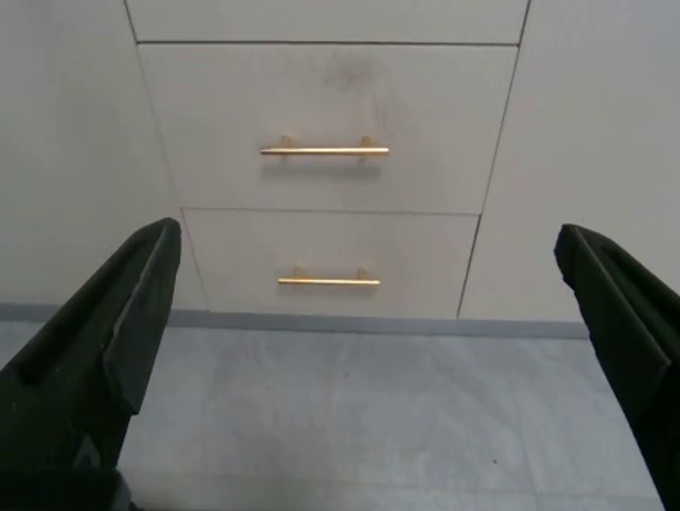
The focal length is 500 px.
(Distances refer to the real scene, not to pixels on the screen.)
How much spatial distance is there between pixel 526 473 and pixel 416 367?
0.209 metres

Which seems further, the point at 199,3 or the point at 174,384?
the point at 174,384

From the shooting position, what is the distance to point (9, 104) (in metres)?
0.572

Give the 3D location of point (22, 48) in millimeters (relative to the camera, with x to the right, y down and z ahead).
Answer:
(-340, -222, 523)

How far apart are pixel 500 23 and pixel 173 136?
38.7 centimetres

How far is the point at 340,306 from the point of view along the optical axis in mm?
828

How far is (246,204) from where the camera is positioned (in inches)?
26.47

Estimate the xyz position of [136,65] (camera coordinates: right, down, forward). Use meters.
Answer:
(-0.221, -0.207, 0.535)

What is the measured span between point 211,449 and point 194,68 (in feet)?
1.672

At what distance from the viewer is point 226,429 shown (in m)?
0.730

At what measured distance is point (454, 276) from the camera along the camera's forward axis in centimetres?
76.6

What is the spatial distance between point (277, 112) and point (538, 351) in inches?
21.56

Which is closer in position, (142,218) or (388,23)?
(388,23)

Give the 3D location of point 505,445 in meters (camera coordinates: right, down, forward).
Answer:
(0.238, 0.275, 0.725)

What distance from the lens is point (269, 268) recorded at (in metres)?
0.761

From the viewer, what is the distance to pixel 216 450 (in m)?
0.710

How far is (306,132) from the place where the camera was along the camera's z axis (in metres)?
0.589

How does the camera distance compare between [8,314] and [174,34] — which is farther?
[8,314]

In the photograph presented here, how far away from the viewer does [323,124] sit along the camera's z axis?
1.910 feet

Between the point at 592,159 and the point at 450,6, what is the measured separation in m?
0.268

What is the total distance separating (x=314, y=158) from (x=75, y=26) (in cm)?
28.9
